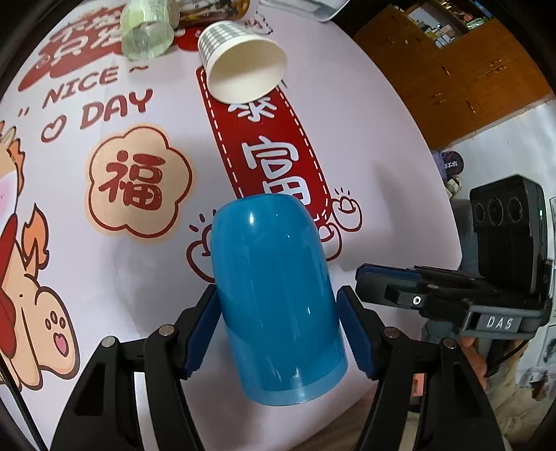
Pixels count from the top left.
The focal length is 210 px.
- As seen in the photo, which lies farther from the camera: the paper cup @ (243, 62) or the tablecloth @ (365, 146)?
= tablecloth
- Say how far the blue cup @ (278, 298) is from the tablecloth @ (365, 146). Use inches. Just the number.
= 9.9
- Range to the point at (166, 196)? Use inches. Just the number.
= 5.2
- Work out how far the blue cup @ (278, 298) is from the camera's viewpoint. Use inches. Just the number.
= 3.6
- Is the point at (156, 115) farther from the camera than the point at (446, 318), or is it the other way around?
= point at (156, 115)
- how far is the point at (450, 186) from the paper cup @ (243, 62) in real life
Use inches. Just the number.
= 71.6
